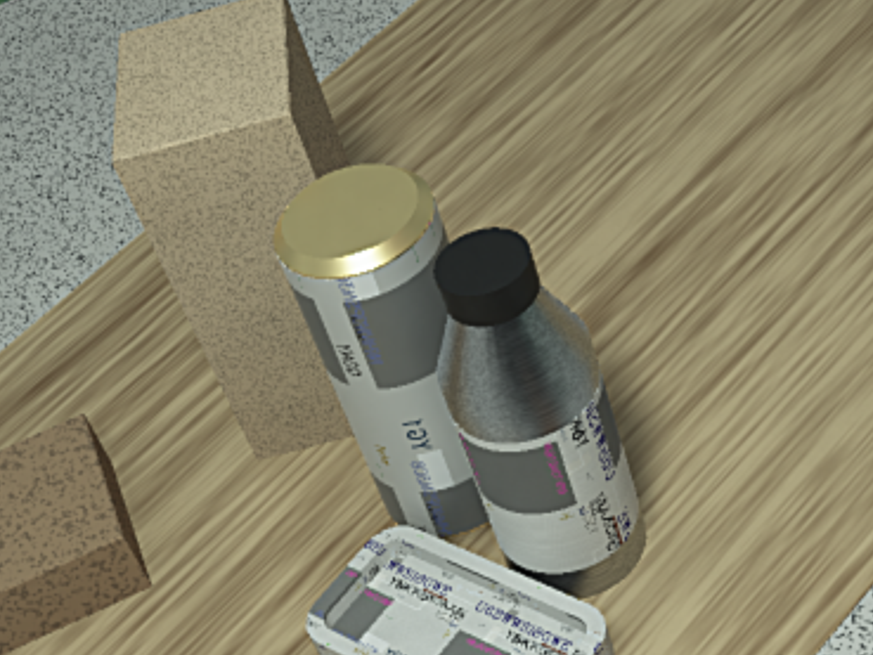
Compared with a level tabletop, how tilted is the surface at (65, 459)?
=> 0 degrees
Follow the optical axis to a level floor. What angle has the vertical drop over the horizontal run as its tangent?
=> 41 degrees
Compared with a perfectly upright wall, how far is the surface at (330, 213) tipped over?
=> 90 degrees
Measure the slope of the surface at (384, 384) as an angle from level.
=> 90 degrees
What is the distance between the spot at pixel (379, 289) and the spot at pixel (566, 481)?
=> 8 cm
